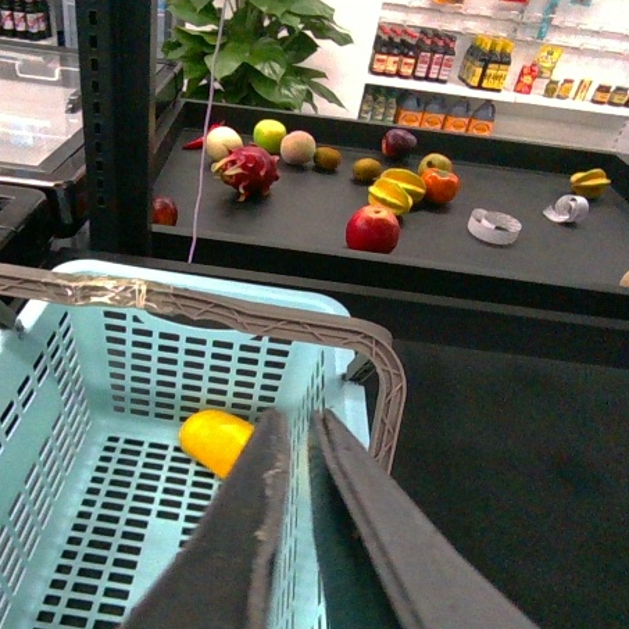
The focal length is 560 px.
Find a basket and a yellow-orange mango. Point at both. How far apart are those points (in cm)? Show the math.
Basket: at (7, 495), depth ≈ 42.9 cm
Yellow-orange mango: at (215, 439), depth ≈ 55.7 cm
Difference in the image plane ≈ 15.7 cm
Depth difference = 55.7 - 42.9 = 12.8 cm
Straight-line distance = √(difference in the image plane² + depth difference²) = √(15.7² + 12.8²) = 20.3 cm
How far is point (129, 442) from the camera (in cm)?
61.0
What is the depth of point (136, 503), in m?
0.547
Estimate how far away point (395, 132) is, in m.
1.413
